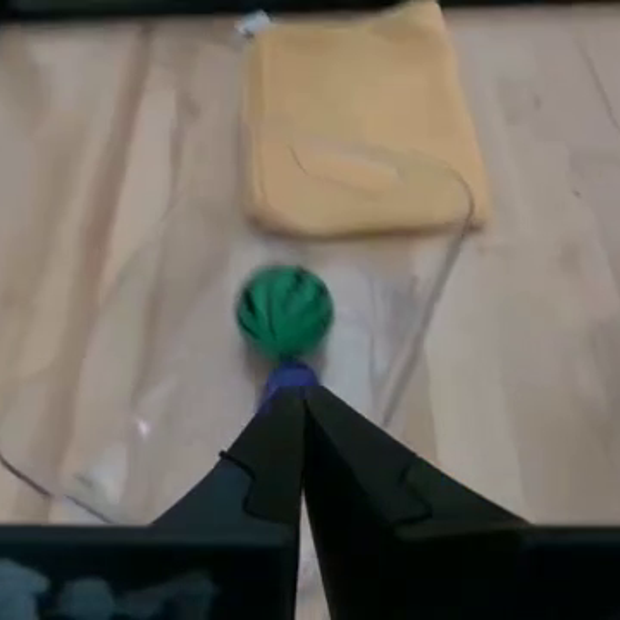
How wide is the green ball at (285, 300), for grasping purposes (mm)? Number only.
57
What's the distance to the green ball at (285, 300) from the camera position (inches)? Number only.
13.2
